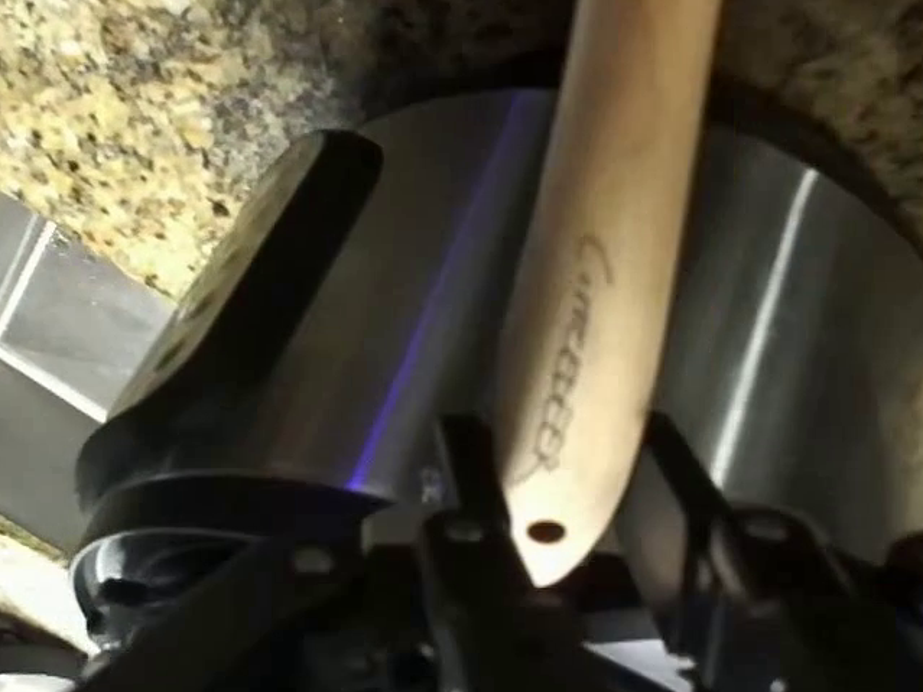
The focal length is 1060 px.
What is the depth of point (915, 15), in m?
0.276
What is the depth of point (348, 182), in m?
0.289
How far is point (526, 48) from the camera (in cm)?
33.2
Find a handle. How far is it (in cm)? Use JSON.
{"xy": [591, 298], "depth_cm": 14.8}
